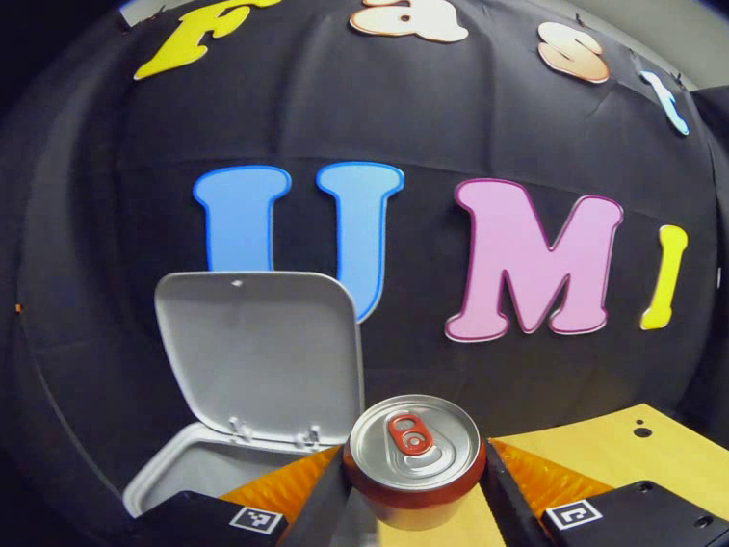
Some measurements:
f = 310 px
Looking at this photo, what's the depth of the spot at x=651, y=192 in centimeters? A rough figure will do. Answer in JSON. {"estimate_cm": 42}
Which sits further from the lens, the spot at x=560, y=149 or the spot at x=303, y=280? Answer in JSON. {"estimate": "spot at x=560, y=149"}
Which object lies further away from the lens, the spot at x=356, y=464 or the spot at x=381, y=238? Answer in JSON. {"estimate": "spot at x=381, y=238"}
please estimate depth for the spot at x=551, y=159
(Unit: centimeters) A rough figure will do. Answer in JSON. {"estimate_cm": 44}
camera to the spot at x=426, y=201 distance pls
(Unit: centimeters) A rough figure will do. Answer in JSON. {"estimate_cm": 48}
